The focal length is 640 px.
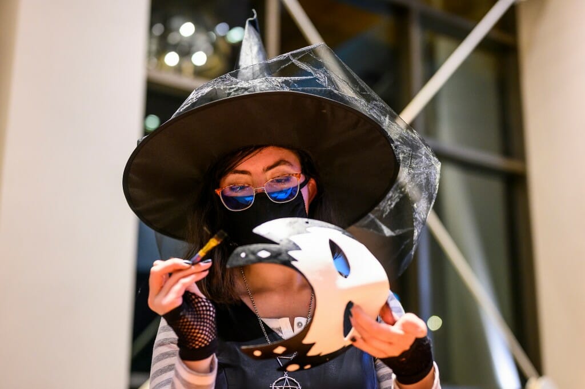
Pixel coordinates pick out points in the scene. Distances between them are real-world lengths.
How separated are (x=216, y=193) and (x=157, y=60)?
1769 millimetres

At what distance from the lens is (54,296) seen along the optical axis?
6.41 feet

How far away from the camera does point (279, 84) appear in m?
1.13

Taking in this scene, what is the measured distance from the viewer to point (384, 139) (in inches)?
47.6

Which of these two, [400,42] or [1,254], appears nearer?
[1,254]

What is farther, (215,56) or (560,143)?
(560,143)

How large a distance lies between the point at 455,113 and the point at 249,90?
2729mm

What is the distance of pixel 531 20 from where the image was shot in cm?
371

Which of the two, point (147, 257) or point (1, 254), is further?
point (147, 257)

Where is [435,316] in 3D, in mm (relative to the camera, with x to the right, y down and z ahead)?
(726, 623, 3281)

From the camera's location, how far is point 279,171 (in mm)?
1153

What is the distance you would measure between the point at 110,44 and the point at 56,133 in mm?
391

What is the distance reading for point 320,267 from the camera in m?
0.88

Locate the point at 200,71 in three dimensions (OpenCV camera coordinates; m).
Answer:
(-0.40, -0.54, 2.83)

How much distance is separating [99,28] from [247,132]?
1267 mm

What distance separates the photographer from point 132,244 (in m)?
2.14

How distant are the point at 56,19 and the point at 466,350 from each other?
100 inches

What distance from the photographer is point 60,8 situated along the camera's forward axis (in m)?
2.12

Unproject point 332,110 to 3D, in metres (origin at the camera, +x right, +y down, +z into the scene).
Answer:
(0.07, -0.15, 1.14)

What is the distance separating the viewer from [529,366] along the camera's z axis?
3381mm

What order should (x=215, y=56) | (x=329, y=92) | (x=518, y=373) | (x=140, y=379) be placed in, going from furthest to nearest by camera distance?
(x=518, y=373), (x=215, y=56), (x=140, y=379), (x=329, y=92)

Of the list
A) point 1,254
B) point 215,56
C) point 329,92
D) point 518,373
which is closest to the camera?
point 329,92

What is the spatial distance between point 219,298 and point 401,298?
2172mm
